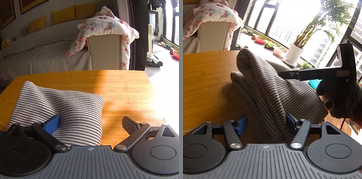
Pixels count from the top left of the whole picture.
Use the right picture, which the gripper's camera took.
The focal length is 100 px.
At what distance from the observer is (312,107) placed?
0.595 ft

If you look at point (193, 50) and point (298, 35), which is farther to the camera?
point (298, 35)

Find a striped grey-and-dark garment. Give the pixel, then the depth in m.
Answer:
(265, 85), 0.141 m

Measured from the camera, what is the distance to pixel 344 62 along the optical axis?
0.552ft

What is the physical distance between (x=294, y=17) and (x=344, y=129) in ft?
8.732

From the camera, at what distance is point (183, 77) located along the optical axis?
6.94 inches

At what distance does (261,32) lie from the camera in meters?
2.944

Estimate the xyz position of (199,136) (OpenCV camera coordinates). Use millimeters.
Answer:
(-55, 36, 58)

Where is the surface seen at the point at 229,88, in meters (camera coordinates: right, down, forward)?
(-0.097, -0.004, 0.218)

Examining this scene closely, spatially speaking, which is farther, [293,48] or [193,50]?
[293,48]

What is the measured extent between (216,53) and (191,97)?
21.7 cm

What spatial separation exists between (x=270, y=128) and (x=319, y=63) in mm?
2167

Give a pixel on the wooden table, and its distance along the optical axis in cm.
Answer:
(189, 82), 17.7 cm

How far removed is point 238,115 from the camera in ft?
0.583

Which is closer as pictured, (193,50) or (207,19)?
(207,19)

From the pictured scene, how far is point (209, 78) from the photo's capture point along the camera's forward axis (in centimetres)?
21.2

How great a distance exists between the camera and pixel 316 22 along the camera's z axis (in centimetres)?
149.6

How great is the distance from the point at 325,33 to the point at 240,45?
5.421 ft

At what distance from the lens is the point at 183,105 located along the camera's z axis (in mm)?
135
